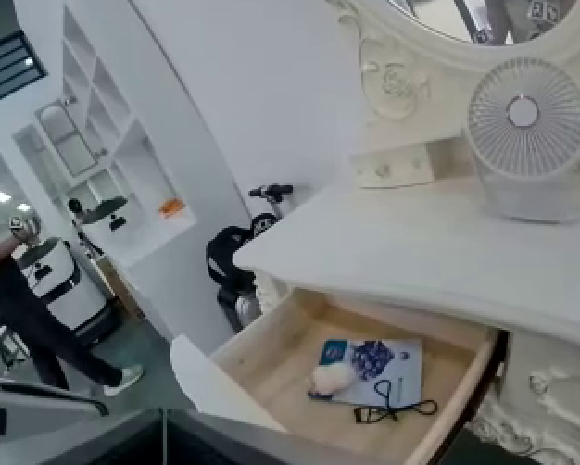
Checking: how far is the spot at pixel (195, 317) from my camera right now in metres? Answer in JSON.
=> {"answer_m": 1.163}
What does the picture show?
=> A cream-white vanity table with an open drawer holding a few small items, in a white-walled room.
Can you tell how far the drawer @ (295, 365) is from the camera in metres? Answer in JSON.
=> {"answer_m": 0.444}
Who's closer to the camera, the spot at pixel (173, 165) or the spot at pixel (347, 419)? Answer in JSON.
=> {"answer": "spot at pixel (347, 419)"}
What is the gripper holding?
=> Nothing that can be seen
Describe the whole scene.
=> An ornate cream-white vanity with a mirror and a white fan on top has its drawer pulled open, showing a blue and white booklet or packet, a fluffy white item and a dark cord. Behind it are white walls, shelves and a black bag on the floor area beside the vanity. On the left, a person in dark clothes and light shoes stands near a white and black machine.
